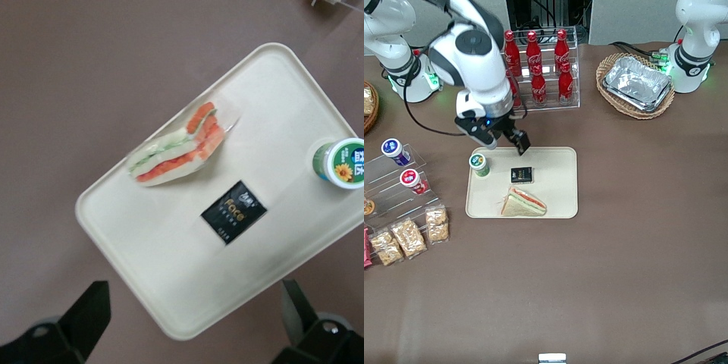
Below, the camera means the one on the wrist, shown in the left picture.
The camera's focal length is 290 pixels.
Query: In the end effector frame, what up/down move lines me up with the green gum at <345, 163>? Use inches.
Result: up: 2.1
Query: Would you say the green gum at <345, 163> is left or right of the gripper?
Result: right
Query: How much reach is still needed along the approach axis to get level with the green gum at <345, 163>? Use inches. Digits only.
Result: 6.5
